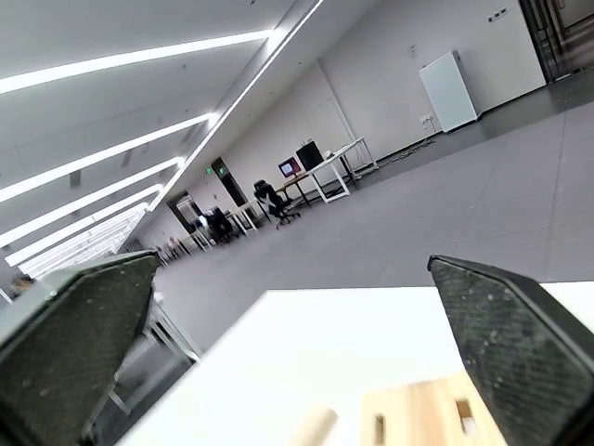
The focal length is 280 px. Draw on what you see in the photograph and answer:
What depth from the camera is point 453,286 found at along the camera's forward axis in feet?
0.267

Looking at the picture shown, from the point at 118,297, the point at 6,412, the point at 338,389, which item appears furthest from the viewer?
the point at 338,389

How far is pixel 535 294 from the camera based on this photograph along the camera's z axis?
0.060 m

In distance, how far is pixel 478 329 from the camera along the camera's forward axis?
7.1 centimetres

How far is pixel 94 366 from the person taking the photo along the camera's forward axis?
6.5 centimetres

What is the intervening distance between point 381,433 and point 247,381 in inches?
11.36

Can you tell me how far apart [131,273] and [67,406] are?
0.111ft

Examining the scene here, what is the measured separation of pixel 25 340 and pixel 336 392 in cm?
40.5

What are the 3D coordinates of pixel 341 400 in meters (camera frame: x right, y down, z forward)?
(0.060, 0.213, 0.374)

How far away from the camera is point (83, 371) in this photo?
0.203ft

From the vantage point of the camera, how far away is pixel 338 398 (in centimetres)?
38.0

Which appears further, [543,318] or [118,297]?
[118,297]

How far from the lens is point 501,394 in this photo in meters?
0.064

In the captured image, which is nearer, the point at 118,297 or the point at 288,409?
the point at 118,297

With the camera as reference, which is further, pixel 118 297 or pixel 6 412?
pixel 118 297

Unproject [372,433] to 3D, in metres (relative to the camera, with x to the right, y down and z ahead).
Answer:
(0.085, 0.213, 0.312)

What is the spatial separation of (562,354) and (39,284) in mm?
103

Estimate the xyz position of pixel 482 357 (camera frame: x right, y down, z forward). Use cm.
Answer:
(4.6, 2.9, 7.0)

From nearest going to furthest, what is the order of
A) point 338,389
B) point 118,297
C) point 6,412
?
point 6,412, point 118,297, point 338,389

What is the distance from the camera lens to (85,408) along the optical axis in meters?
0.062

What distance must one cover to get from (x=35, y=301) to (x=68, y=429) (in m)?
0.027

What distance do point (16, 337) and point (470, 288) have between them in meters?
0.098

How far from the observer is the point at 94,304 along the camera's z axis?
0.066m
